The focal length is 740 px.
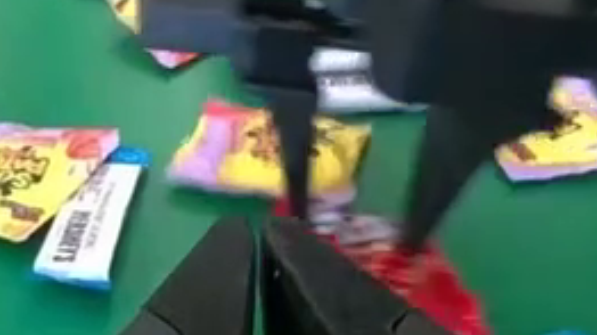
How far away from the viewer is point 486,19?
0.618 feet

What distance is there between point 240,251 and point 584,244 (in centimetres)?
25.6

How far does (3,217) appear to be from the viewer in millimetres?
289

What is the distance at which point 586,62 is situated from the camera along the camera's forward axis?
0.197m

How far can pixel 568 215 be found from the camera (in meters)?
0.330

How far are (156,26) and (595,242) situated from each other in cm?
20.1

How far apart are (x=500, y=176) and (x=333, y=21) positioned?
0.456ft

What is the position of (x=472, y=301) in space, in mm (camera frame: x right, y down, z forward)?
(62, 48, 283)

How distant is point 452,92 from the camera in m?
0.201

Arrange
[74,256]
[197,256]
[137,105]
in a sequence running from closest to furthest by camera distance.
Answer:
[197,256]
[74,256]
[137,105]

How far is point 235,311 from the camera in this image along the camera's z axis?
74 mm

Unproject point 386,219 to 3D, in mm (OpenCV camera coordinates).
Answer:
(35, 21, 317)

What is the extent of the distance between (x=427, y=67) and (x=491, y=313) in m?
0.121

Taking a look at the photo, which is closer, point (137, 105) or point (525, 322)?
point (525, 322)

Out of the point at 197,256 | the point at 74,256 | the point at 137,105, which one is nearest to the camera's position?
the point at 197,256

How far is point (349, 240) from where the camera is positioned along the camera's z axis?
0.295 m

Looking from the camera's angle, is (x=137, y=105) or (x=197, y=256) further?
(x=137, y=105)

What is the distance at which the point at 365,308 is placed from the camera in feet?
0.252

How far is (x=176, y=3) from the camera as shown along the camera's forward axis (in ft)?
0.738

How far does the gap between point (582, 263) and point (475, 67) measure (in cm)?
14.2

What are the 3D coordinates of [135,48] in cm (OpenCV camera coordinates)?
(-9.7, -7.1, 42.9)

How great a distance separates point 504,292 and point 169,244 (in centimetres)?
12.9
